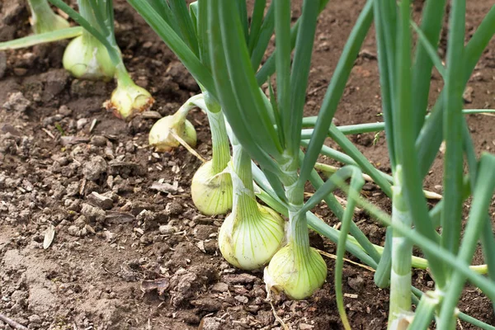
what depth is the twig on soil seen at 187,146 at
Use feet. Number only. 4.4
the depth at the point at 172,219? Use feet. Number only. 4.1
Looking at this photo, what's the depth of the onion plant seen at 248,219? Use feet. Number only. 3.7
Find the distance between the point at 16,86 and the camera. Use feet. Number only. 4.8
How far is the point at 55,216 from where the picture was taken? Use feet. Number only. 4.0
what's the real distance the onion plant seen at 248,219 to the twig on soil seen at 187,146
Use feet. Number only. 0.7
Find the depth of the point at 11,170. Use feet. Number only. 4.3
